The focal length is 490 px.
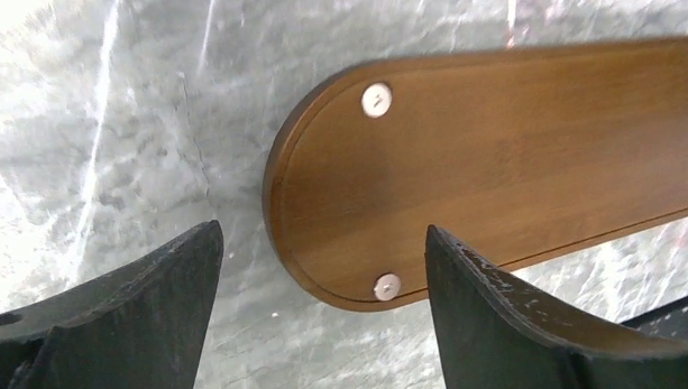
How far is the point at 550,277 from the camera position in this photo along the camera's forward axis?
28.3 centimetres

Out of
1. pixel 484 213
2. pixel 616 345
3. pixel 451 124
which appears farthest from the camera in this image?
pixel 484 213

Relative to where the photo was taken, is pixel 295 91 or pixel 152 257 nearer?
pixel 152 257

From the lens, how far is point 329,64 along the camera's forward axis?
0.621ft

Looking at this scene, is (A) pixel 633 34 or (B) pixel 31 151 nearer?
(B) pixel 31 151

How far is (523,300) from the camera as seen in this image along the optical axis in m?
0.088

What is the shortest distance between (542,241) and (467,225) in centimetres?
4.9

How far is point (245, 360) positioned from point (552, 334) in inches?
6.63

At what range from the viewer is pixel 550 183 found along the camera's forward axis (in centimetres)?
22.2

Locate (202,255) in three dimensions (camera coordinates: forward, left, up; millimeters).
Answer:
(128, 37, -16)

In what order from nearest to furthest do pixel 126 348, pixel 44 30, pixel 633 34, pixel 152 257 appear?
pixel 126 348, pixel 152 257, pixel 44 30, pixel 633 34

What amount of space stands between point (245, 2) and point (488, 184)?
0.399ft

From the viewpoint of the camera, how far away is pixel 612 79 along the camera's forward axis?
0.721 feet

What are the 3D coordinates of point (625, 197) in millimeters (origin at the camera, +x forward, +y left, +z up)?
(247, -145, -2)

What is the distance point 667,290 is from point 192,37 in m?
0.353

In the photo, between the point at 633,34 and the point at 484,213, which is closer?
the point at 484,213

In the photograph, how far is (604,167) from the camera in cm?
23.4

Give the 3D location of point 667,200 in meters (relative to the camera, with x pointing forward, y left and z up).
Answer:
(0.263, -0.177, -0.003)

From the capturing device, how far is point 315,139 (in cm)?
16.7

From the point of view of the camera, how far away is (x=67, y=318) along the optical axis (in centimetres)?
7.7

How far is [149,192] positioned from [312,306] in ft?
0.289

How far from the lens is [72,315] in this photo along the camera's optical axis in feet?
0.257

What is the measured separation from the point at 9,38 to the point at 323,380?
0.618 feet
